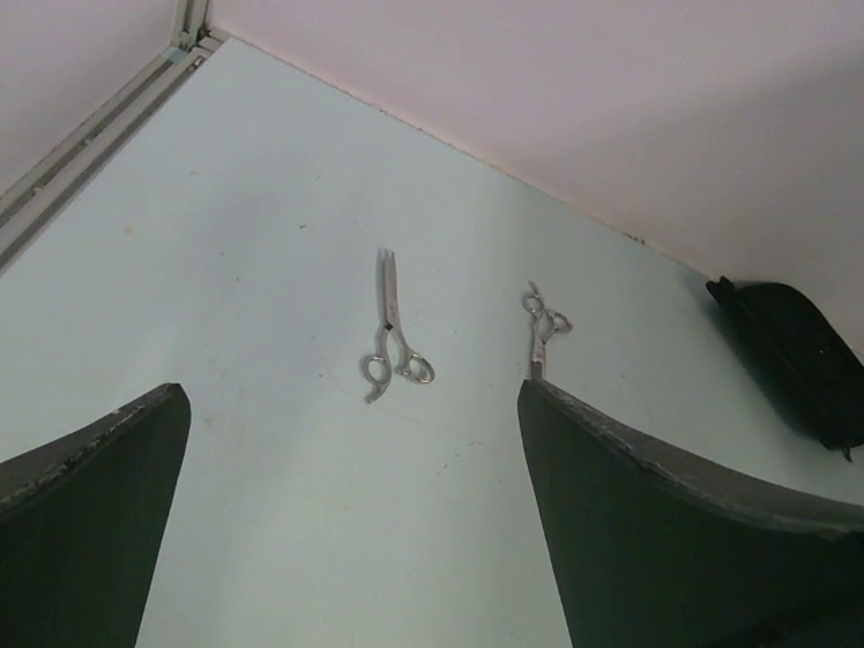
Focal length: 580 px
**If the hand keeps moving straight where it points, how far until the fingertips are level with the silver scissors located at (415, 367) in inches?**
8.0 inches.

**Is the gripper to the left of the silver scissors located at (415, 367) in the image?**
Yes.

